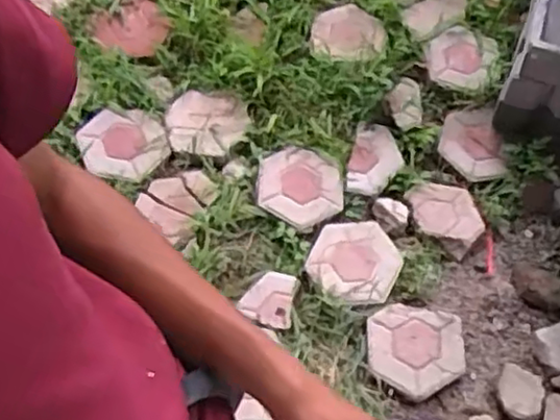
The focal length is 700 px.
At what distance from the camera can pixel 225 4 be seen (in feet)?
5.940

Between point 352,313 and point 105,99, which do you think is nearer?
point 352,313

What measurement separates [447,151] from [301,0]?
0.548 metres

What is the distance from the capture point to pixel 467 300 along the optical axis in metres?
1.566

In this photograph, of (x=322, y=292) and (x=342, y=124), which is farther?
(x=342, y=124)

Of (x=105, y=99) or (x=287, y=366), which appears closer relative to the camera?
(x=287, y=366)

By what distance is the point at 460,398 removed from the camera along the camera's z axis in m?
1.459

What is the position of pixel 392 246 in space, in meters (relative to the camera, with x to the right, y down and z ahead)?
(0.258, 0.084, 1.599)

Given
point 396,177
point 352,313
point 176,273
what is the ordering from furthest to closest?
point 396,177
point 352,313
point 176,273

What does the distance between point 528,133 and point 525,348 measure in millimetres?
533

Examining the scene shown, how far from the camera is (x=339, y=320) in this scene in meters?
1.514

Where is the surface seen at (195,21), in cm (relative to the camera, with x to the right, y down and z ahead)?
(-21.2, -47.6, 178.1)

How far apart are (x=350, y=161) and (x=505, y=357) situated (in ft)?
1.866

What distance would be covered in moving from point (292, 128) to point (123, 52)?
18.56 inches

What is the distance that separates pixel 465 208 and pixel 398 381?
17.84 inches

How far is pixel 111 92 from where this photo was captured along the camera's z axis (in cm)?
171.9

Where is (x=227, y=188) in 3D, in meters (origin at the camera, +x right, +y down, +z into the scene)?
(-0.122, -0.051, 1.658)

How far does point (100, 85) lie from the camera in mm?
1719

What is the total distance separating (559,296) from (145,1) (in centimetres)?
123.5

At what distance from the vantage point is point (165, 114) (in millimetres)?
1725

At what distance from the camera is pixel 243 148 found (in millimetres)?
1692

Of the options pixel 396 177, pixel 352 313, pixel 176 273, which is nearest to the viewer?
pixel 176 273

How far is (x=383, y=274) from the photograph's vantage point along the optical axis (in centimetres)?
155.4
